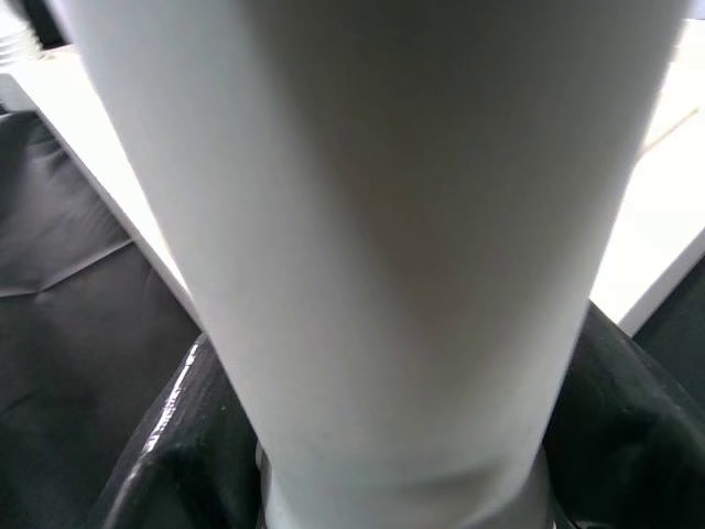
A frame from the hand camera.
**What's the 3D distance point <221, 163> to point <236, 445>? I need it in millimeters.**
Just about 38mm.

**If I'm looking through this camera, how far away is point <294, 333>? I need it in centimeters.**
Close to 5.6cm.

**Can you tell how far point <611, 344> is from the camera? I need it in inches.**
About 2.5in.

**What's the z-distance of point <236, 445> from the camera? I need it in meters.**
Looks like 0.060m.

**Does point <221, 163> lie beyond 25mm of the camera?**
Yep.

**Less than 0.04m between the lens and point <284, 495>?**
Nope.

